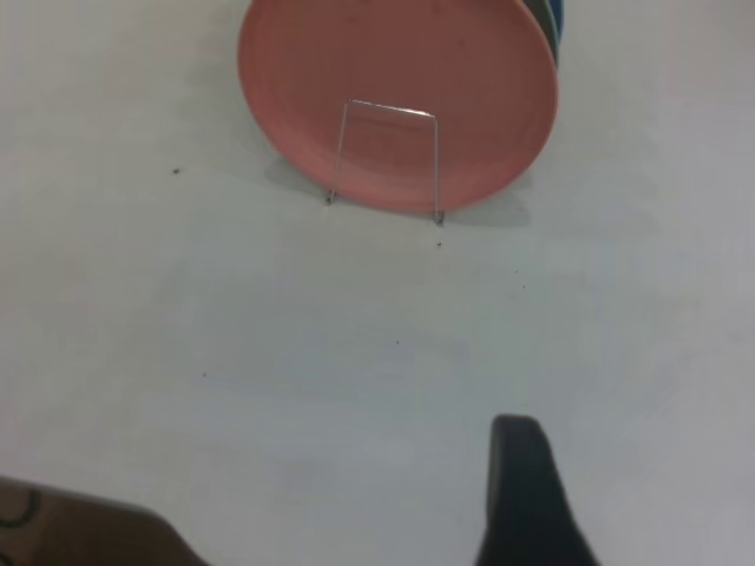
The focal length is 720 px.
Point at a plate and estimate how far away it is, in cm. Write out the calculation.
Position in the image: (470, 64)
Opposite edges: (250, 106), (556, 106)
Apparent size = 556 − 250 = 306 px
True size ≈ 20.6 cm
Distance = focal length × true size / apparent size = 720 × 20.6 / 306 = 48.5 cm
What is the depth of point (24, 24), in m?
0.62
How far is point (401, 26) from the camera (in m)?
0.45
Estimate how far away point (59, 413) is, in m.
0.44
